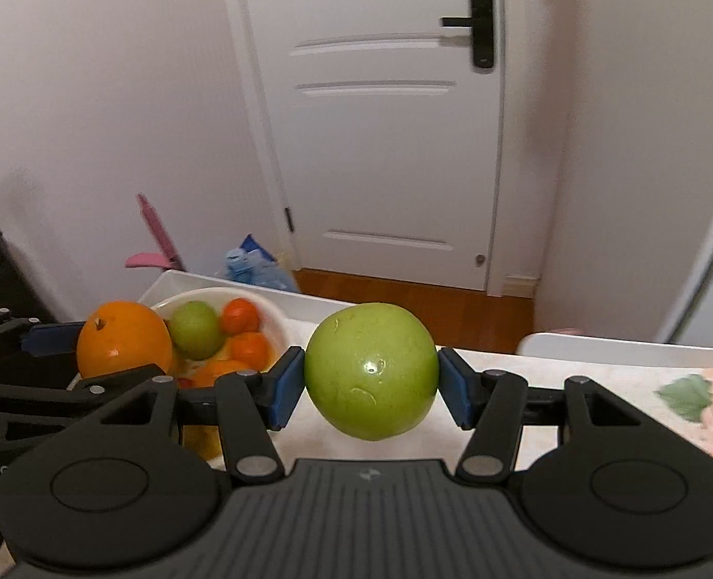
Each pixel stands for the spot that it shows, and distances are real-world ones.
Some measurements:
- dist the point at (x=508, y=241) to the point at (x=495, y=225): 3 inches
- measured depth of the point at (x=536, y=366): 12 inches
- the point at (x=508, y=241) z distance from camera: 48 inches
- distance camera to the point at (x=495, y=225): 47 inches
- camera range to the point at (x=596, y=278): 24 inches
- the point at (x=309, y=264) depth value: 63 inches
